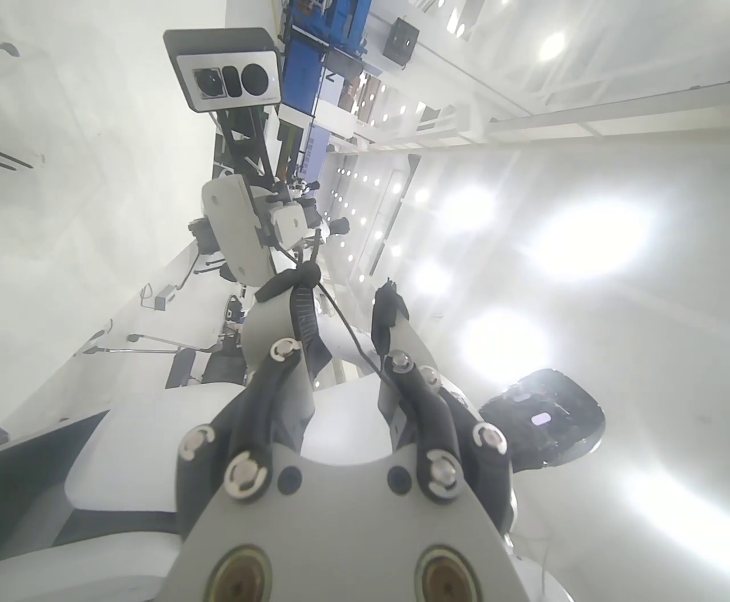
In this image, is the point at <315, 430> over 0.92 meters away from the camera? (Y/N)
N

Say which is more distant from the camera: the point at <627, 166> or the point at <486, 388>. Answer in a sentence.
Comparing the point at <486, 388> and the point at <627, 166>, the more distant object is the point at <486, 388>.

Camera-wise, the point at <620, 438> or the point at <108, 47>, which is closer? Answer in a sentence.
Comparing the point at <620, 438> and the point at <108, 47>, the smaller distance from the camera belongs to the point at <108, 47>.

Relative to the camera, is the point at <639, 208> farther off than the point at <384, 201>? (Y/N)
N

Quick check: how far is the point at <315, 430> from the point at <620, 438>? Roughly is fine. Answer in a sentence.
The distance separating the point at <315, 430> and the point at <620, 438> is roughly 4.5 meters.

